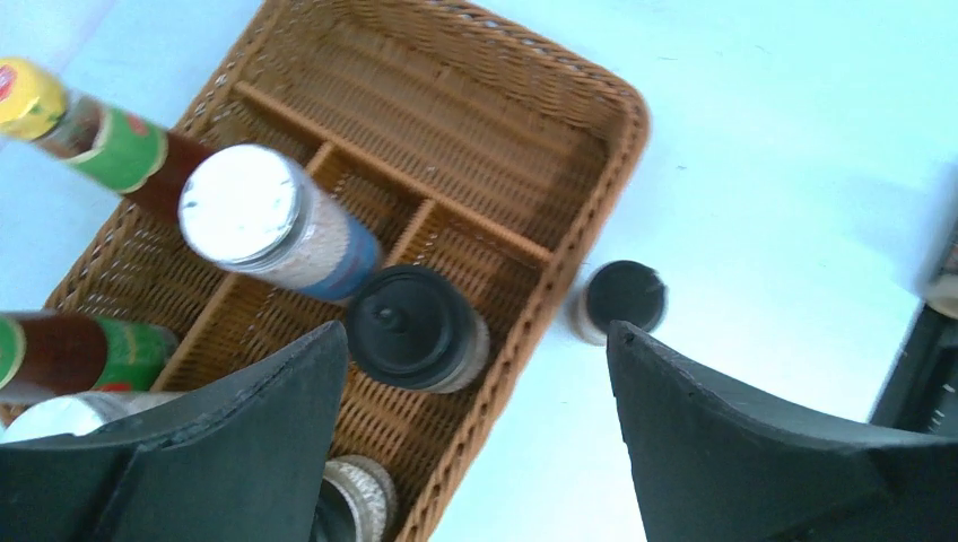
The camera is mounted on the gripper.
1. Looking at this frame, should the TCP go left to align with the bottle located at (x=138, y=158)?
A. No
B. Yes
B
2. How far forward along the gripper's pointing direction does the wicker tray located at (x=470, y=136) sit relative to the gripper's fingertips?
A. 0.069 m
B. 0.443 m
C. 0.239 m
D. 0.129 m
C
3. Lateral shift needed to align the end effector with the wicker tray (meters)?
0.006 m to the left
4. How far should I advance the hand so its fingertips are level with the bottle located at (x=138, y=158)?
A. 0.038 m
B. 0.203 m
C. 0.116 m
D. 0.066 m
C
